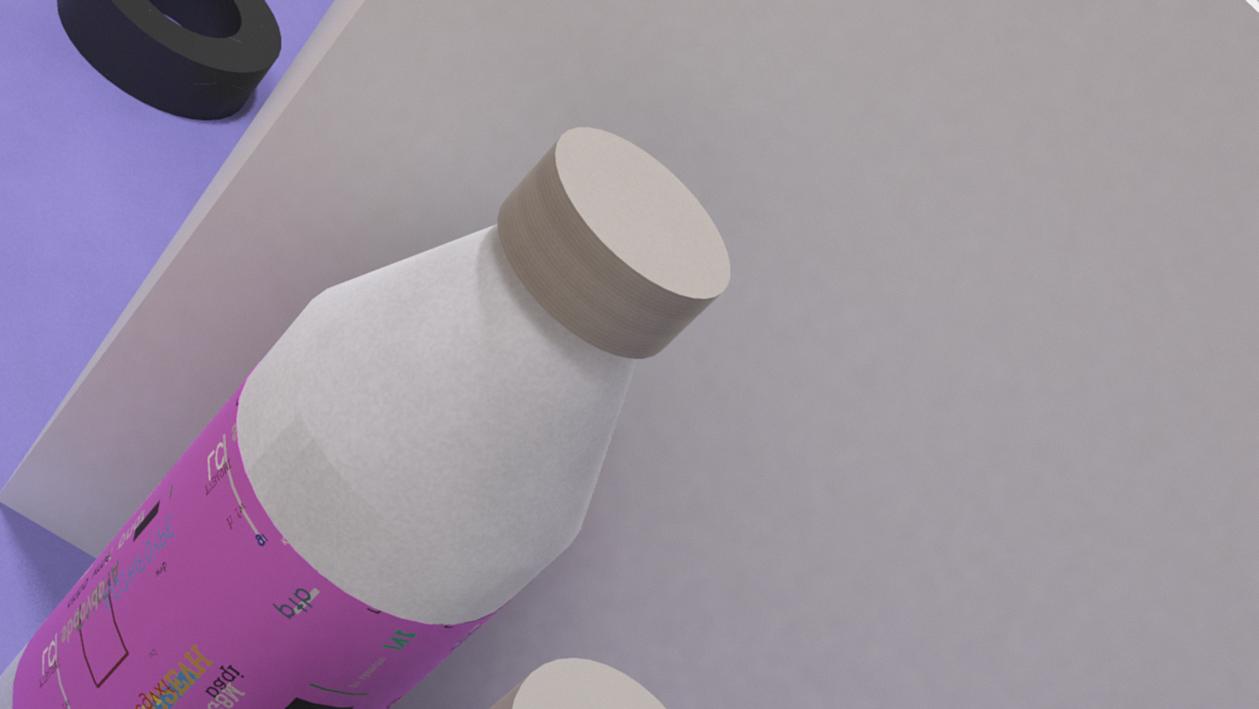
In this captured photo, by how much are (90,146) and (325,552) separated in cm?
21.1

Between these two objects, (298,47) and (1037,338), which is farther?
(298,47)

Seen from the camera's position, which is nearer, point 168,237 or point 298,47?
point 168,237

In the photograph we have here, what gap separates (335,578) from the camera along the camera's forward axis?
0.213 m

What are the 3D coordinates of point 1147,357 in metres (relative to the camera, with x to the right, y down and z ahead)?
(0.086, 0.001, 0.254)

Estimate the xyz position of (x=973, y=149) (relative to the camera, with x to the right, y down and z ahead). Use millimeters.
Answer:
(53, -32, 236)

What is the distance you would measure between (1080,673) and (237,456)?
0.170 m

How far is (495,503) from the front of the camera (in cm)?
20.9

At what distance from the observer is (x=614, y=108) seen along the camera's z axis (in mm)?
238

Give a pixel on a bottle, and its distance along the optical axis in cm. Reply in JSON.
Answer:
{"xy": [392, 459], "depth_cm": 20.5}

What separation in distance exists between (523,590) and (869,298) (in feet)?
0.309

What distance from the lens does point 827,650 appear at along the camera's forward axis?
30.1 centimetres

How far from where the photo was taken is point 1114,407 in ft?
0.855

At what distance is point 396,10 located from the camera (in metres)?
0.233

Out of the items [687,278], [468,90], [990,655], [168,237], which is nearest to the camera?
[687,278]

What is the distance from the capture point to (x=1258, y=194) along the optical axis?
0.773 ft

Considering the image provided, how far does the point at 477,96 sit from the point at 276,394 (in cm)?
5.8

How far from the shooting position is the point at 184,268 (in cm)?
26.4
